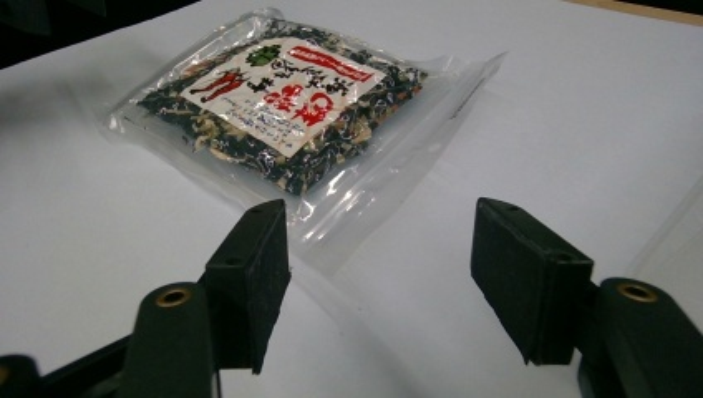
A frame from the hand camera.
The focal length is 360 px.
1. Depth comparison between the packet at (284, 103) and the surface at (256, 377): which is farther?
the packet at (284, 103)
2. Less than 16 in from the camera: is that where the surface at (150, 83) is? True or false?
true
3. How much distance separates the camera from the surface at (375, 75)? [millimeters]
about 255 mm
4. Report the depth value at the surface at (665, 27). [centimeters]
about 29.5 cm
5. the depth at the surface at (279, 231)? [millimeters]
about 90 mm
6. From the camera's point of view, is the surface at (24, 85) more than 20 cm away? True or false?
true
